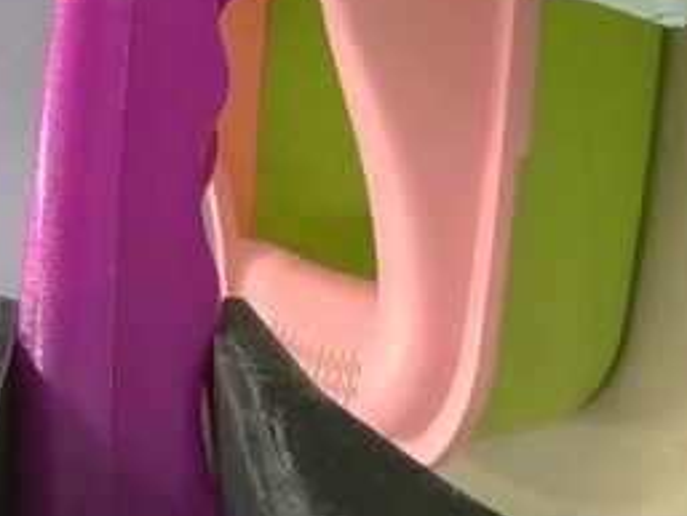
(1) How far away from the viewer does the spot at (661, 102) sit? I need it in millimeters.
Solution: Its depth is about 478 millimeters.
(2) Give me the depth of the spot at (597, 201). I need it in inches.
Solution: The depth is 18 inches.
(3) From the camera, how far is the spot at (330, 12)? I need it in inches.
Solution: About 17 inches.
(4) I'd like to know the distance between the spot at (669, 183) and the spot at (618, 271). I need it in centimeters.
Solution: It's about 4 centimeters.
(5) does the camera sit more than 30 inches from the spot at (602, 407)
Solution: Nope
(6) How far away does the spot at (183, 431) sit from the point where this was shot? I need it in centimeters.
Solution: About 12 centimeters from the camera.
